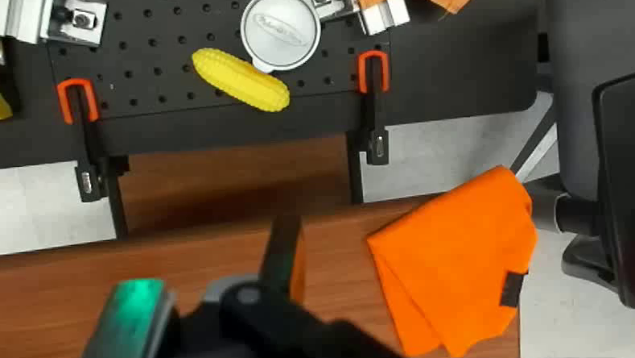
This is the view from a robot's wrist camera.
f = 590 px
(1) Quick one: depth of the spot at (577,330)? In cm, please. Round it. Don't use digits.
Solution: One hundred fifty-one centimetres.
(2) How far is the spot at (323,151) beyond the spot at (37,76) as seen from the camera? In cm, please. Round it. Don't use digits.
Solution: Twenty-one centimetres.
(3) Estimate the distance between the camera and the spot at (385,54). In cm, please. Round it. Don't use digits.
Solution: Fifty-four centimetres.
